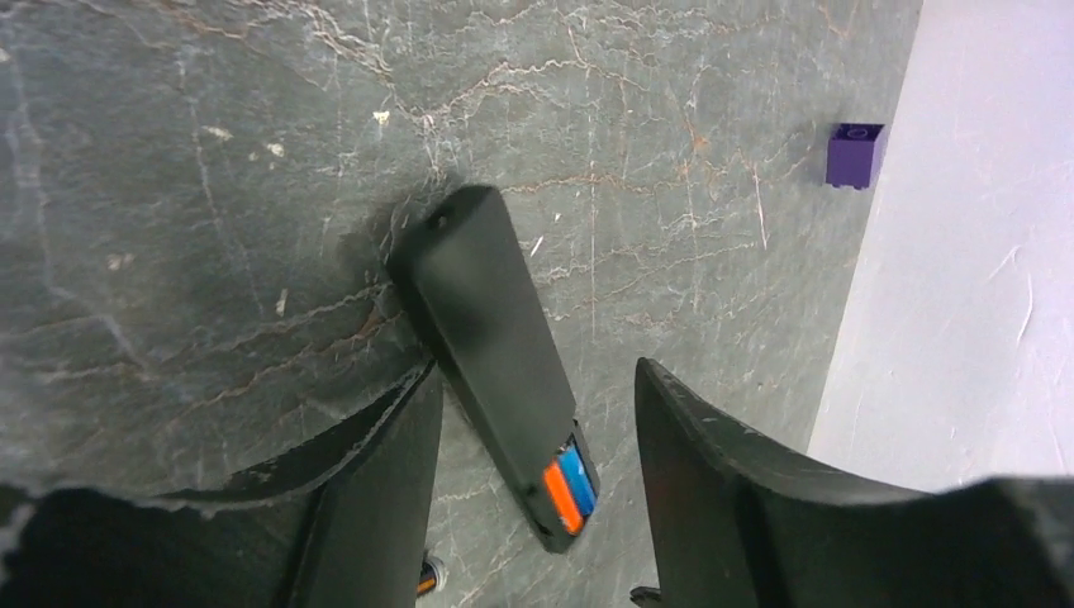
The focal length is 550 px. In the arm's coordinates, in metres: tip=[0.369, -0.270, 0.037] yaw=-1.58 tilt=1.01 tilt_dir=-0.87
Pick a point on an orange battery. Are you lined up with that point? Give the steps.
Orange battery: at (557, 487)
Spot straight below the gripper: (501, 361)
Error right in the image ≈ 0.031 m
Error up in the image ≈ -0.061 m
Image right, in the arm's axes = (cos(yaw), sin(yaw)) = (cos(-1.58), sin(-1.58)) = (-0.009, -1.000)
Image up, in the arm's axes = (-sin(yaw), cos(yaw)) = (1.000, -0.009)
Move = error right · image right + error up · image up = 0.031 · (-0.009, -1.000) + (-0.061) · (1.000, -0.009) = (-0.061, -0.030) m
New position = tip + move = (0.369, -0.270) + (-0.061, -0.030) = (0.308, -0.300) m
Length of the move = √((-0.061)² + (-0.030)²) = 0.068 m
Lined up (within 0.02 m)? 0.068 ≥ 0.02, so no
